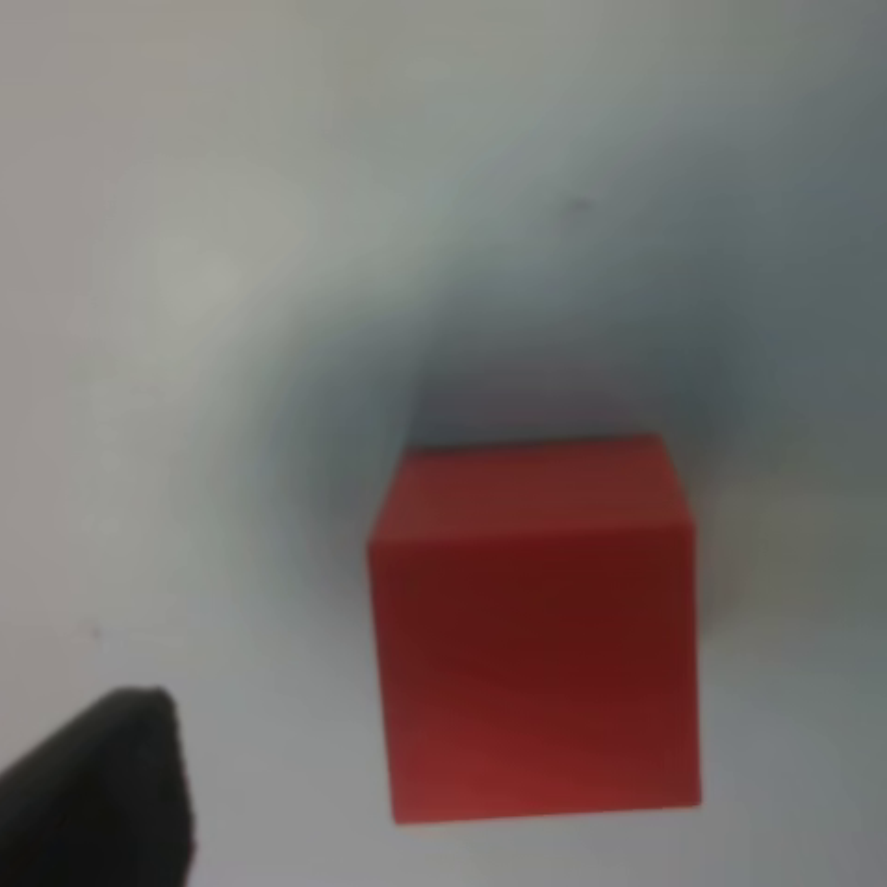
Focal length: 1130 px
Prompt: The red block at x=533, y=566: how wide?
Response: 0.038 m

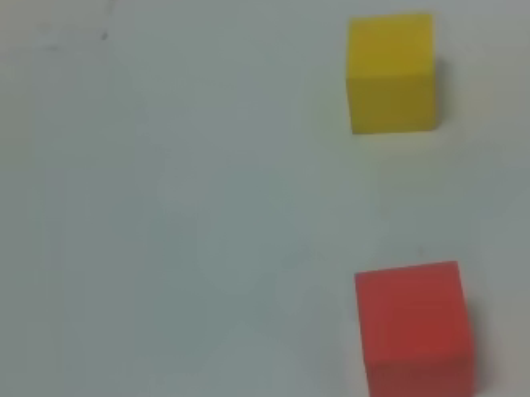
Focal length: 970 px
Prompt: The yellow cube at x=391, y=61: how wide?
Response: 0.039 m

